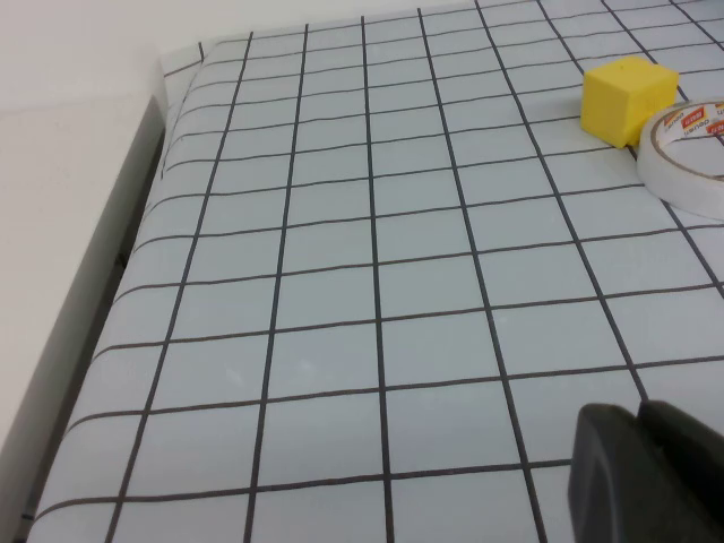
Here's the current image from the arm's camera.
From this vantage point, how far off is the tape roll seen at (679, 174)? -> 33.2 cm
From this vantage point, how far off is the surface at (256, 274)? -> 34.0 cm
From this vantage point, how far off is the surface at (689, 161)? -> 36.8 cm
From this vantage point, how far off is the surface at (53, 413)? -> 35.8 cm
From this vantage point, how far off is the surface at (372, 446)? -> 25.5 cm
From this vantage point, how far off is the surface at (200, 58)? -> 59.0 cm
